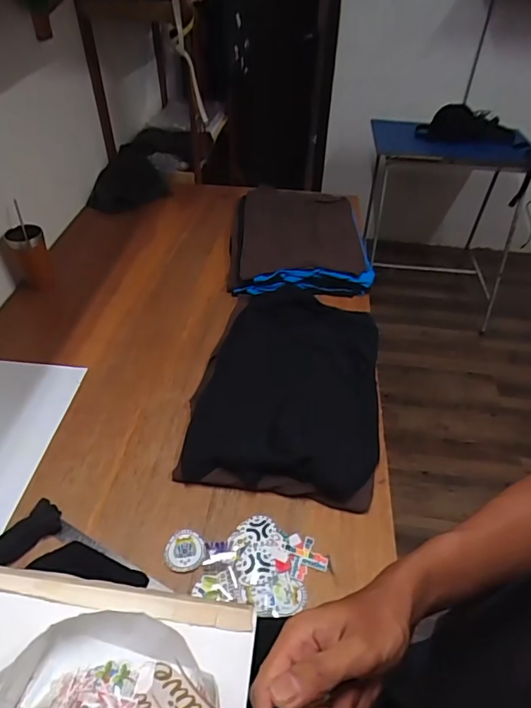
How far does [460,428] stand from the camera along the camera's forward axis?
1964mm

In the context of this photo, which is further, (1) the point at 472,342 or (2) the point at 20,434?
(1) the point at 472,342

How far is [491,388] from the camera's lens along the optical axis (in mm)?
2137

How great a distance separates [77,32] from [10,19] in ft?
1.76

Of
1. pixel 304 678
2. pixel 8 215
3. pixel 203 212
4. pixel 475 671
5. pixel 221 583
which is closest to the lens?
pixel 304 678

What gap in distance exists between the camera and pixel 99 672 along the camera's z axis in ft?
1.52

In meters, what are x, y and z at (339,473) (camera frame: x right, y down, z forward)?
(0.127, 0.206, 0.820)

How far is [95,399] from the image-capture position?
948 millimetres

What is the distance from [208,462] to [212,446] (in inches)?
1.59

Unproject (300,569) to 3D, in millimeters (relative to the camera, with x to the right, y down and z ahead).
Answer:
(52, 325, 720)

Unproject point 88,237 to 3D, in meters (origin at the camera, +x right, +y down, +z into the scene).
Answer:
(-0.470, -0.309, 1.269)

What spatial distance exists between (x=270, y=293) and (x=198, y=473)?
1.753 feet

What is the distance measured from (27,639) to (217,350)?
648 millimetres

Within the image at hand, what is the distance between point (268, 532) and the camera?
75.8 centimetres

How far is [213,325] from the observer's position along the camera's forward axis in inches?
45.40

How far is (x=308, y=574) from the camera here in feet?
2.35

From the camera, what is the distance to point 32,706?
444mm

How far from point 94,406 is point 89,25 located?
1.16m

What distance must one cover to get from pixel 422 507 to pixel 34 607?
1.43m

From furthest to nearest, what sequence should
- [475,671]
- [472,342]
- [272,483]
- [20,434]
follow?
[472,342] > [20,434] > [272,483] > [475,671]

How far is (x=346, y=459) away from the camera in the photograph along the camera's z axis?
2.767 ft

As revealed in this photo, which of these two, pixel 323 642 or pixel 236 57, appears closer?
pixel 323 642

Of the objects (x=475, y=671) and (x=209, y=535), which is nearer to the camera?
(x=475, y=671)
